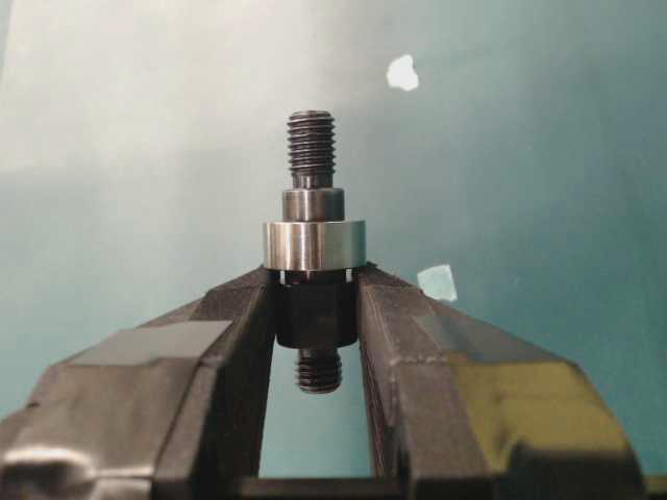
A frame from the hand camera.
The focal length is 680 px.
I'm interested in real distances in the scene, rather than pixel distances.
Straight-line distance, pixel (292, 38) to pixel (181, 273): 107 millimetres.
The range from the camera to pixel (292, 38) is 274 millimetres.
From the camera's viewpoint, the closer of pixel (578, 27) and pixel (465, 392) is pixel (465, 392).
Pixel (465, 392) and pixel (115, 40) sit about 264 millimetres from each other.
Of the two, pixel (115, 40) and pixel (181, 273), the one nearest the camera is pixel (181, 273).
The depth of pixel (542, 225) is 224 millimetres.
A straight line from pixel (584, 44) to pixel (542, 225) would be 75 millimetres long.
